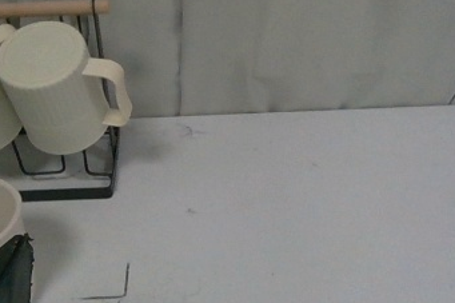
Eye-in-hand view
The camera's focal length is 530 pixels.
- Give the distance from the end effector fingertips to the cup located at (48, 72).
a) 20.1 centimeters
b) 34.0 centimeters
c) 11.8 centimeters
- b
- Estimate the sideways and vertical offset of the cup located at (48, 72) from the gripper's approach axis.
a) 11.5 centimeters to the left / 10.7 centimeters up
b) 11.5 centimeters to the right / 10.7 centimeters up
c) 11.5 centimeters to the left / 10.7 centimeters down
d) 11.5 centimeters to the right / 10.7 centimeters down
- c
